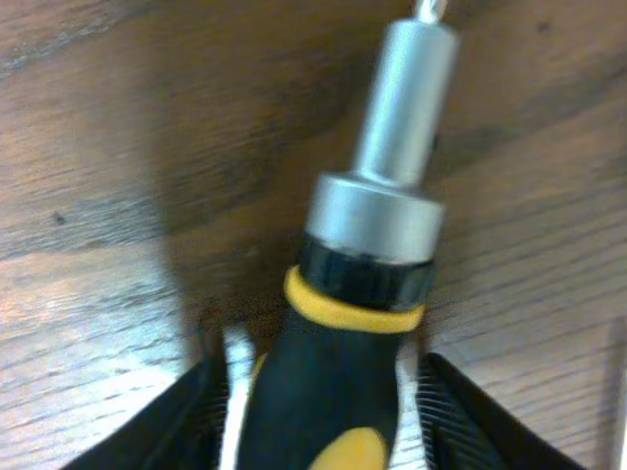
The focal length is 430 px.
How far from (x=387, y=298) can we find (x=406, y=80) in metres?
0.036

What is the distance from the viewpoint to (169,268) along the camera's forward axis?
0.090m

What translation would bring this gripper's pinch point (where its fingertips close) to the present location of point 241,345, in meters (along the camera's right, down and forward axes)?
(-0.018, -0.010, 0.001)

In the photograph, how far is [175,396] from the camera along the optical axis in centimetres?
7.1

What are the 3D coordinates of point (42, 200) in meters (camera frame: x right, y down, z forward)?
(-0.054, -0.007, 0.085)

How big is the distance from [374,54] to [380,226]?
1.32 inches

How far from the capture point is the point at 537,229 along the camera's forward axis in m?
0.089

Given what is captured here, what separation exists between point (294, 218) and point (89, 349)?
56 mm

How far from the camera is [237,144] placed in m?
0.082

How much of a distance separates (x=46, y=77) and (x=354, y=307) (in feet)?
0.227

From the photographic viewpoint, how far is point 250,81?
0.078m

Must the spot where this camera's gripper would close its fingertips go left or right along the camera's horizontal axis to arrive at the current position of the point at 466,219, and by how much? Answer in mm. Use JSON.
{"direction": "right", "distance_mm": 31}

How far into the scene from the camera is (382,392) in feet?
0.243

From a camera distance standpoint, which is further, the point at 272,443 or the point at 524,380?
the point at 524,380

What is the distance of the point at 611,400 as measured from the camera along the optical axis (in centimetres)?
10.4

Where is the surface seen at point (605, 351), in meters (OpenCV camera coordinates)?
(0.069, 0.028, 0.099)

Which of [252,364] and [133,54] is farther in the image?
[252,364]

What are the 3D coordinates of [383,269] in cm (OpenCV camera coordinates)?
(1.1, 0.6, 6.8)

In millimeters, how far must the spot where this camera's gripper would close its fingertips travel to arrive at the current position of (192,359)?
30

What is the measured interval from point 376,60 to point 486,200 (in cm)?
3.6

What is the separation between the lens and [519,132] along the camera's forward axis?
0.082 metres

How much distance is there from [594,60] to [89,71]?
9.4 cm

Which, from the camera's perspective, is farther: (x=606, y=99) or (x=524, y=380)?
(x=524, y=380)

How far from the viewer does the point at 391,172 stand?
7.0 centimetres
